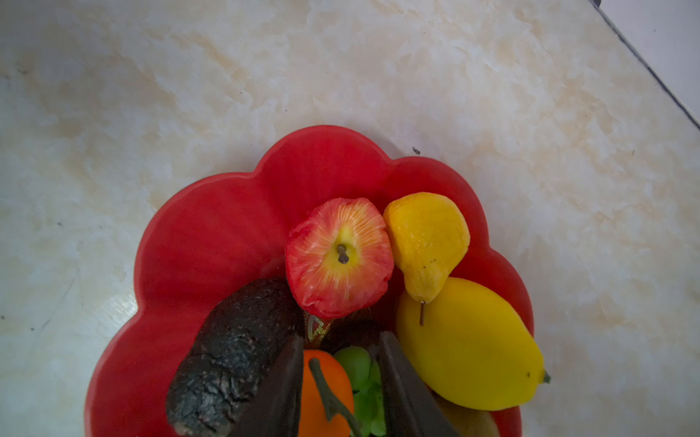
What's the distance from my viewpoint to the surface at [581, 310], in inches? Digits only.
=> 9
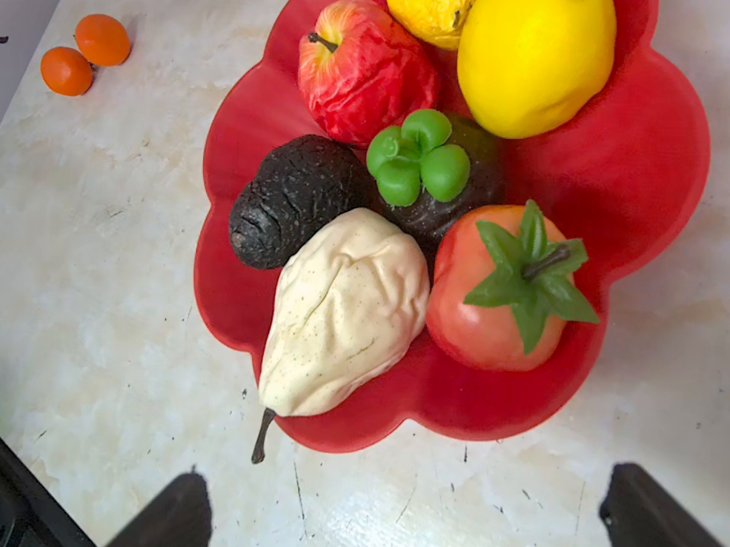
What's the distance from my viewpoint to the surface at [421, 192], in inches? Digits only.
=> 8
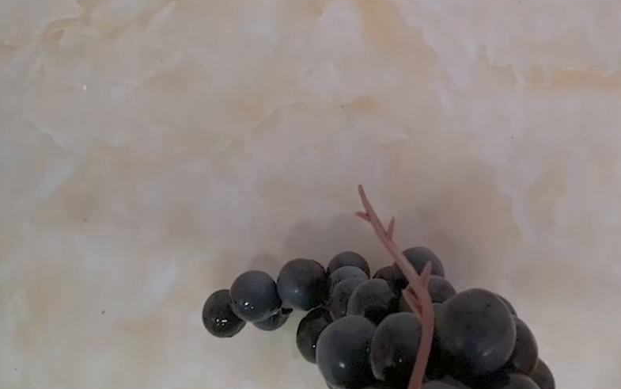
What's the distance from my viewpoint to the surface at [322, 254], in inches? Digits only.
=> 9
